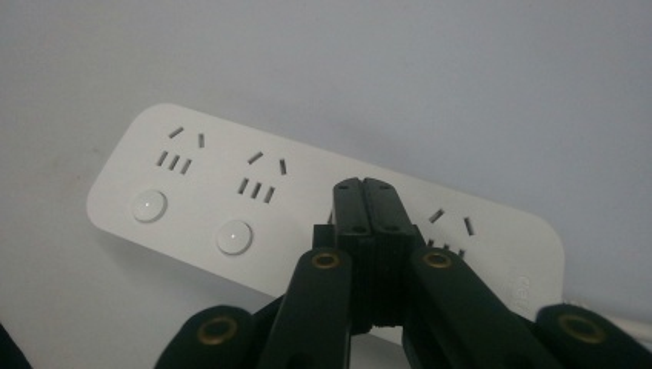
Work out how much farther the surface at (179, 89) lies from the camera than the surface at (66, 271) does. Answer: 34 millimetres, approximately.
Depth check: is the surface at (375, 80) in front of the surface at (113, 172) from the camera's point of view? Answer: No.
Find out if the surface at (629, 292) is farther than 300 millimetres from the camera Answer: No.
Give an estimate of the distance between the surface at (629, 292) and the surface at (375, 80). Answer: It comes to 166 millimetres.
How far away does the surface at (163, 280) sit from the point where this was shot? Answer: 166 millimetres, roughly.
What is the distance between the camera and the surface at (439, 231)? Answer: Estimated at 137 millimetres.
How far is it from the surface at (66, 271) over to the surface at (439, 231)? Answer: It comes to 183 millimetres.
